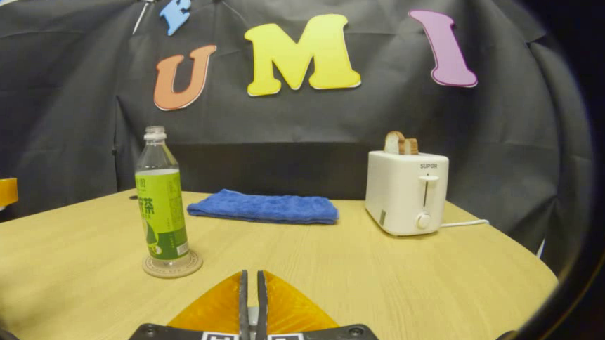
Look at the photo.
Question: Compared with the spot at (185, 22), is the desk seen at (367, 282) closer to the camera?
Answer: yes

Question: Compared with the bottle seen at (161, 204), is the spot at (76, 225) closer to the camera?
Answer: no

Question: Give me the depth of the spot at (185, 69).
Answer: about 72.0 cm

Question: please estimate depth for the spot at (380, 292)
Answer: about 21.5 cm

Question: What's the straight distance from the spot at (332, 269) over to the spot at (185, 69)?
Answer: about 90.0 cm

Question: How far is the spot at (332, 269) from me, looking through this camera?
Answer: about 27.7 cm

